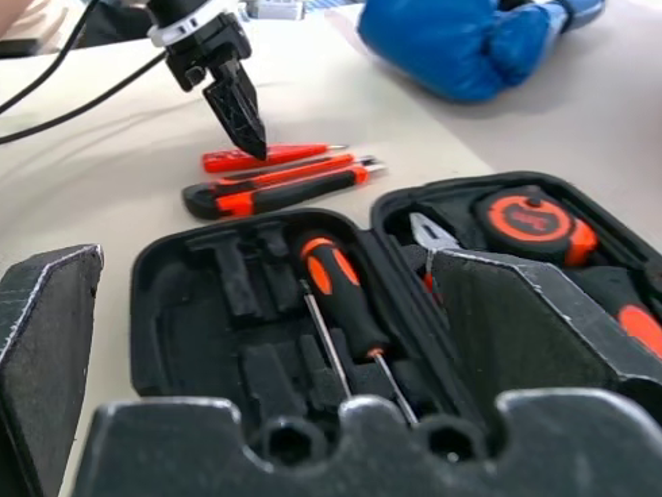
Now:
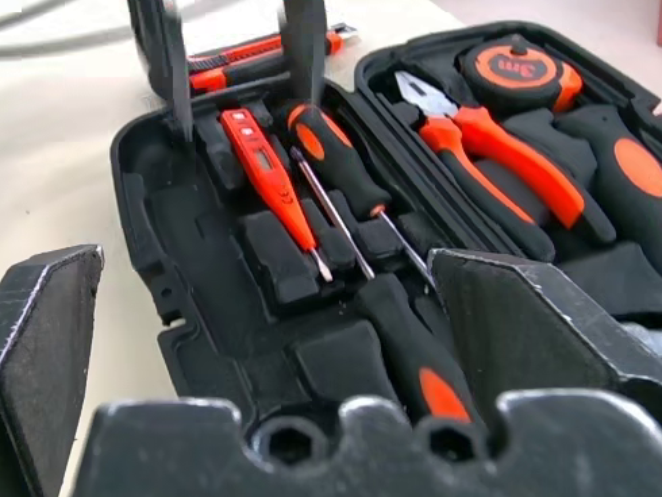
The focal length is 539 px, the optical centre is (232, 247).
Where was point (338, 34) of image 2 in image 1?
[364, 166]
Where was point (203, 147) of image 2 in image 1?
[219, 271]
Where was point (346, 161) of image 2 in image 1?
[350, 298]
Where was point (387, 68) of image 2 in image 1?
[404, 207]
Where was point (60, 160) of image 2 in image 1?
hidden
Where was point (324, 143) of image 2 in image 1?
[332, 278]
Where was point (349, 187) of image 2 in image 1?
[350, 325]
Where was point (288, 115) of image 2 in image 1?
[302, 247]
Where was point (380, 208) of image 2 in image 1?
[377, 351]
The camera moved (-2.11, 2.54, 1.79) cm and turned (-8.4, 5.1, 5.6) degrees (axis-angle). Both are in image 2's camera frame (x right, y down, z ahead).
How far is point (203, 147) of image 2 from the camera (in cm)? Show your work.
Same point in image 1: (219, 271)
Lens distortion: small
With the camera's turn undone = (219, 271) rotated by (8.4, -5.1, -5.6) degrees = (169, 195)
Parallax in y = 195 − 147 = 48 px
Pixels from centre = 195 − 247 = -52 px
Depth = (focal length × move down − pixels from centre × move ahead) / parallax = (539 × 2.54 − (-52) × 1.79) / 48 = (1369.06 − (-93.08)) / 48 = 1462.14 / 48 = 30.5 cm
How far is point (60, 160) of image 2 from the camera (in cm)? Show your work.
Same point in image 1: hidden, so can't triangulate
Estimated depth ≈ 33.0 cm
